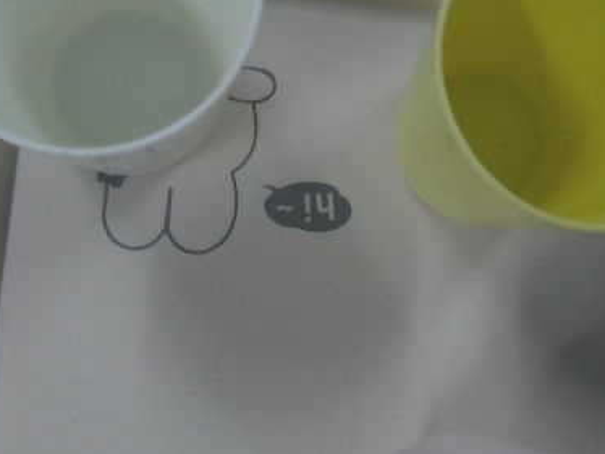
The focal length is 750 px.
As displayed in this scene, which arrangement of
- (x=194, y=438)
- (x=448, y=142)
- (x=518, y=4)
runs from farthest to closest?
1. (x=194, y=438)
2. (x=518, y=4)
3. (x=448, y=142)

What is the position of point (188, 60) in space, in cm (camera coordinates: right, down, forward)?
(-3.7, -5.4, 24.6)

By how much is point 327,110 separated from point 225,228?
0.170 ft

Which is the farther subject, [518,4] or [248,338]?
[248,338]

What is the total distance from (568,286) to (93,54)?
174 millimetres

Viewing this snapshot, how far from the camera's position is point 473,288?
9.80 inches

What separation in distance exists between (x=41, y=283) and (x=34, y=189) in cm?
2.9

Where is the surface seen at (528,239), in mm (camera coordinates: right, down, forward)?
(76, 4, 253)

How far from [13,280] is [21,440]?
0.049 meters

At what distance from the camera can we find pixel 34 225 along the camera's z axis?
0.771 feet

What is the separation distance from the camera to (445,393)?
0.802 feet

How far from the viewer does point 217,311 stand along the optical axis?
0.239 meters

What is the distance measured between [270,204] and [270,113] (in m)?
0.030

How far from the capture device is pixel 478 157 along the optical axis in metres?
0.253

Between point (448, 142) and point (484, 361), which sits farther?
point (484, 361)

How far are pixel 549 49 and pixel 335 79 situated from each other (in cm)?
6.8

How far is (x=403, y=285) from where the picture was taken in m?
0.246

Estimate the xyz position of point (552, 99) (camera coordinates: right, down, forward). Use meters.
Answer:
(0.082, -0.042, 0.245)

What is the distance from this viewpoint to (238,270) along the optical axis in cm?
24.1

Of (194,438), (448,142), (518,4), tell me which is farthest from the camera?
(194,438)

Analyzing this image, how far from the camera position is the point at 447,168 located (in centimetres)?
19.0

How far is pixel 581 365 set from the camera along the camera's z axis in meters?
0.250

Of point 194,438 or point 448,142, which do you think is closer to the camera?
point 448,142
